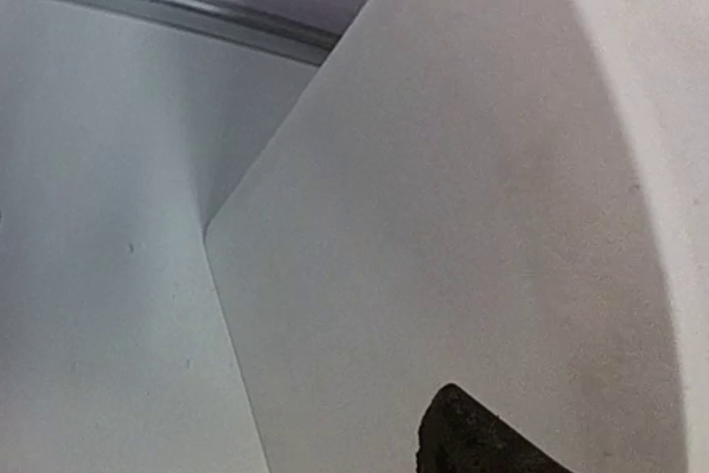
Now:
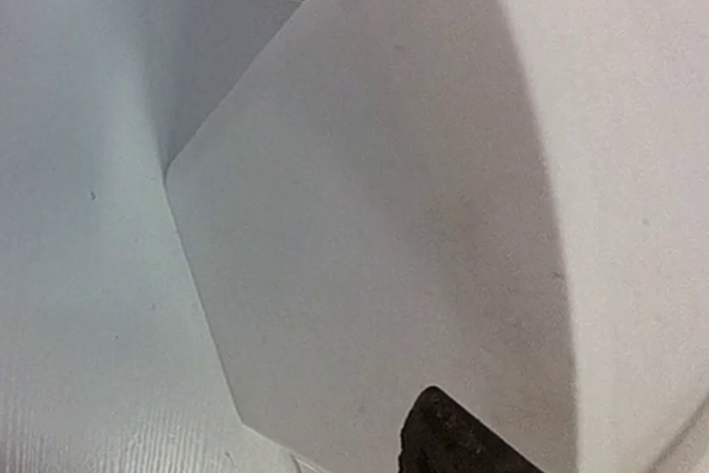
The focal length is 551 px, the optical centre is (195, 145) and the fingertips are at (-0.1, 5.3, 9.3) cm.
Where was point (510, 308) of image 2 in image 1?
[590, 246]
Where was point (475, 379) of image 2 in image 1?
[559, 339]
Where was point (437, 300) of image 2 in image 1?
[512, 266]
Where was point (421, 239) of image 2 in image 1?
[492, 205]
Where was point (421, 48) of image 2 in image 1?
[479, 15]
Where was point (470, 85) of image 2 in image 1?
[530, 34]
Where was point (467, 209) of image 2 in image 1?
[537, 154]
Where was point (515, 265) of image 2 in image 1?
[592, 194]
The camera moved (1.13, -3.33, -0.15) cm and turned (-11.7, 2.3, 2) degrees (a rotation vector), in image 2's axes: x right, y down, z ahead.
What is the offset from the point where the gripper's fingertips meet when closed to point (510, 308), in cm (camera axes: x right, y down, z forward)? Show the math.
In image 1: (590, 246)
Lens distortion: significant, but it mostly cancels in the depth
Corrected for the turn = (590, 246) rotated by (11.7, -2.3, -2) degrees = (554, 118)
Parallax in y = 118 - 308 = -190 px
Pixels from centre = 118 - 145 = -27 px
Depth = (focal length * move down - pixels from centre * move ahead) / parallax = (551 * (-3.33) - (-27) * (-0.15)) / (-190) = (-1834.83 - 4.05) / (-190) = -1838.88 / (-190) = 9.7 cm
Right of the camera: about 6.5 cm
Down from the camera: about 3.3 cm
From the fingertips = (right, down, depth) - fingertips = (6.5, 3.3, 9.7) - (-0.1, 5.3, 9.3) = (6.6, -2.0, 0.4) cm
Between the fingers? no
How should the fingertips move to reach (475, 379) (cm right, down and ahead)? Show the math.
In image 1: (559, 339)
Lens distortion: significant, but it mostly cancels in the depth
Corrected for the turn = (559, 339) rotated by (11.7, -2.3, -2) degrees = (517, 205)
Parallax in y = 205 - 379 = -174 px
Pixels from centre = 205 - 145 = 60 px
Depth = (focal length * move down - pixels from centre * move ahead) / parallax = (551 * (-3.33) - 60 * (-0.15)) / (-174) = (-1834.83 - (-9)) / (-174) = -1825.83 / (-174) = 10.5 cm
Right of the camera: about 6.3 cm
Down from the camera: about 5.3 cm
From the fingertips = (right, down, depth) - fingertips = (6.3, 5.3, 10.5) - (-0.1, 5.3, 9.3) = (6.4, 0.0, 1.2) cm
Between the fingers? no
